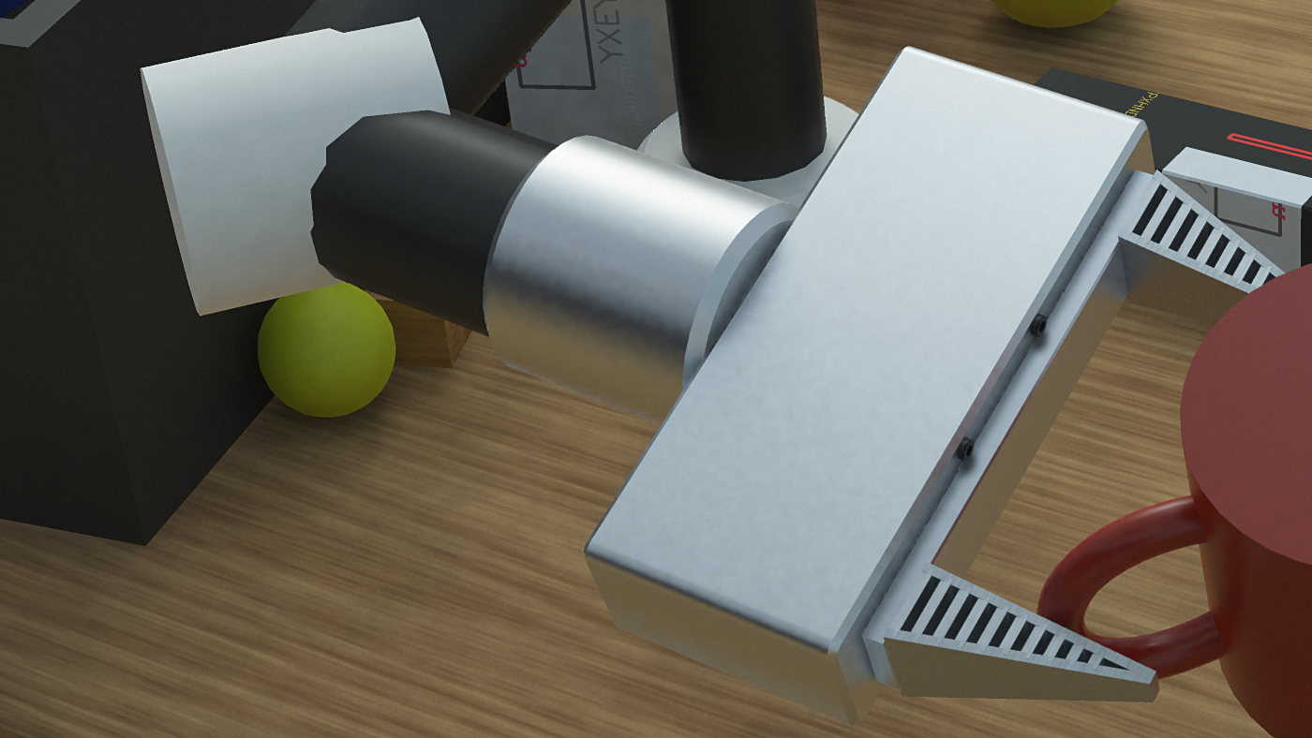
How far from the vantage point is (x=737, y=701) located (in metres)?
0.920

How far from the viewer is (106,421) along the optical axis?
98.5 cm

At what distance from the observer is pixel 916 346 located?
722 mm

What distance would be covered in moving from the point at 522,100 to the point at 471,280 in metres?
0.409

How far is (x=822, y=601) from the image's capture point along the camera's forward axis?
0.692 meters

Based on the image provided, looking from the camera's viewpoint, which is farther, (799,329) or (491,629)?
(491,629)

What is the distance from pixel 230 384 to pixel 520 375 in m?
0.092

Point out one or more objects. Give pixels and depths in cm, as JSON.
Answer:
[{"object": "mug", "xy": [1230, 515], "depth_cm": 65.4}]

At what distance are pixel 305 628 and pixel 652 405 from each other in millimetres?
250

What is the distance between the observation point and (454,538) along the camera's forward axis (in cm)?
99.5

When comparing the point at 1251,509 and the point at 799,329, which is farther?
the point at 799,329

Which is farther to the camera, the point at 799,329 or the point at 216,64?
the point at 216,64

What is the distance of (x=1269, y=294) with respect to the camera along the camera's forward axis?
0.680 m

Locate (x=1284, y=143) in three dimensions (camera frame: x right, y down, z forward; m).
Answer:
(0.197, -0.070, 1.055)

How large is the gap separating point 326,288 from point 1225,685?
12.08 inches

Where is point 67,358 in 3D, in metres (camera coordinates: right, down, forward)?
(-0.170, -0.003, 0.976)

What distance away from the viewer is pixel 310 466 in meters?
1.034

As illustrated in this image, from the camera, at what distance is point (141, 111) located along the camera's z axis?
38.25 inches
